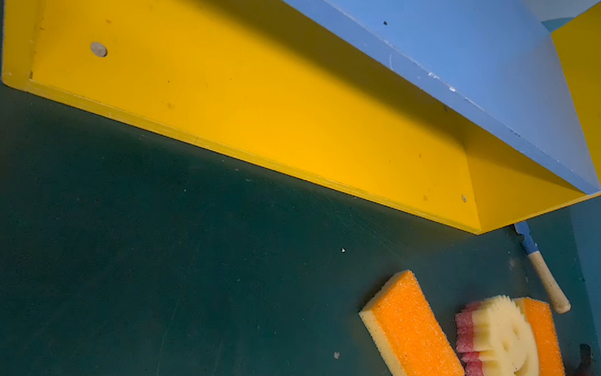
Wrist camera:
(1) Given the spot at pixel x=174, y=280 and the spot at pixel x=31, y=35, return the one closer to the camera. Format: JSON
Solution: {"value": "spot at pixel x=31, y=35"}
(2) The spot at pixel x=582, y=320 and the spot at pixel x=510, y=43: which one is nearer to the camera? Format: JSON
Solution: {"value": "spot at pixel x=510, y=43"}
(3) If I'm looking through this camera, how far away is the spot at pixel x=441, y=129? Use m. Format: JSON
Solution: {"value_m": 0.512}
